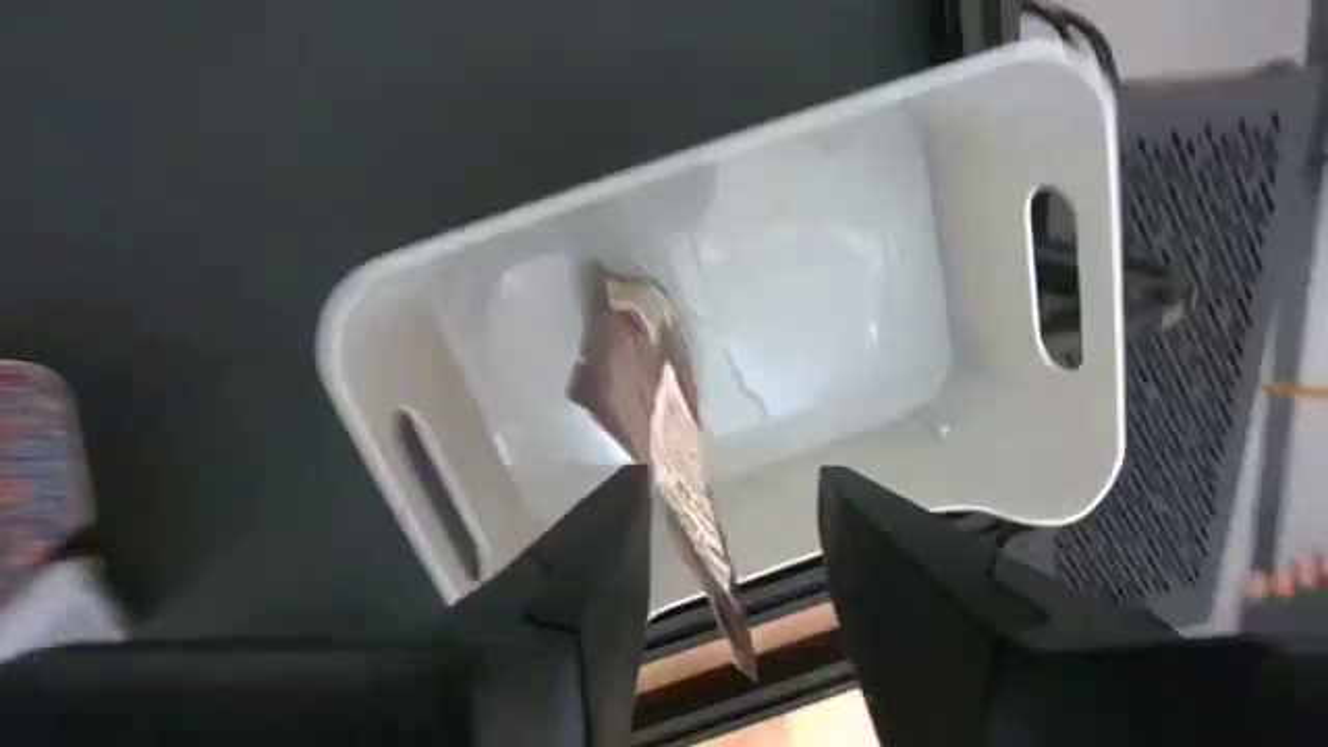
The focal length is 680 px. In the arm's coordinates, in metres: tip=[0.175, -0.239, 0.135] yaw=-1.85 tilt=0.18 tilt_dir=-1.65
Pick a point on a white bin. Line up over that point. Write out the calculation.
White bin: pixel (976, 467)
Going straight down, the gripper lands at: (627, 304)
Error right in the picture ~ 0.114 m
Error up in the picture ~ -0.050 m
Picture right, in the arm's axes = (cos(yaw), sin(yaw)) = (cos(-1.85), sin(-1.85)) = (-0.276, -0.961)
Picture up, in the arm's axes = (-sin(yaw), cos(yaw)) = (0.961, -0.276)
Move = error right * picture right + error up * picture up = 0.114 * (-0.276, -0.961) + (-0.050) * (0.961, -0.276) = (-0.080, -0.096) m
New position = tip + move = (0.175, -0.239) + (-0.080, -0.096) = (0.095, -0.335) m
Distance to move = sqrt((-0.080)**2 + (-0.096)**2) = 0.125 m
Already lined up (within 0.02 m)? 0.125 >= 0.02, so no
